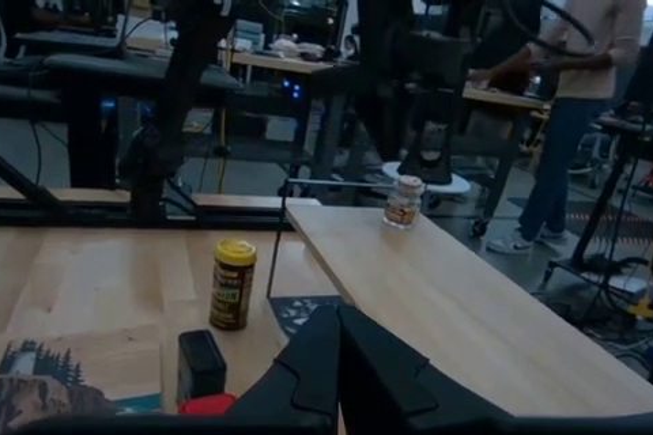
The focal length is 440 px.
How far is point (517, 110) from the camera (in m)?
3.07
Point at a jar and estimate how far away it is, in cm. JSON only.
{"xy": [406, 196], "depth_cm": 54.4}
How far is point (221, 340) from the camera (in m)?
0.53
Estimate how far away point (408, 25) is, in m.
0.45
